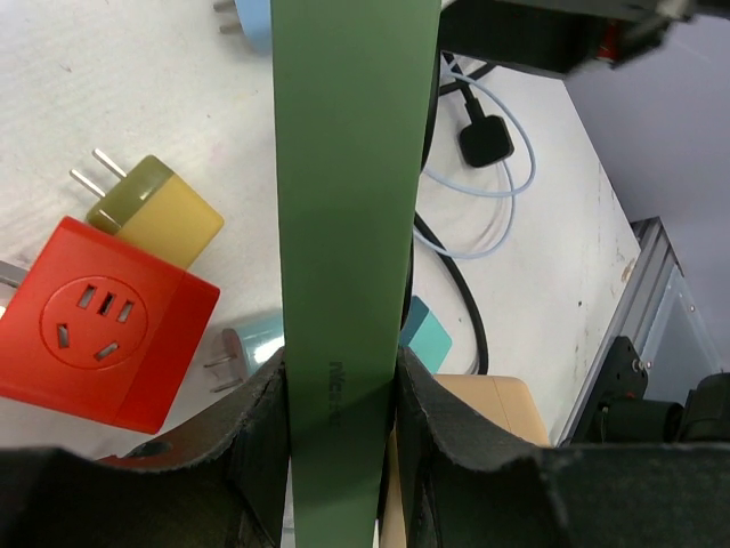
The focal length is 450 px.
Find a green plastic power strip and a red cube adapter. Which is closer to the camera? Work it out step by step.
Green plastic power strip: pixel (354, 62), depth ≈ 7.9 cm
Red cube adapter: pixel (103, 325), depth ≈ 14.8 cm
Compare the depths: 7.9 < 14.8
Closer to the camera: green plastic power strip
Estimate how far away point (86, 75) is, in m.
0.206
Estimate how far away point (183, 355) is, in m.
0.164
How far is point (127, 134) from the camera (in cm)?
21.4
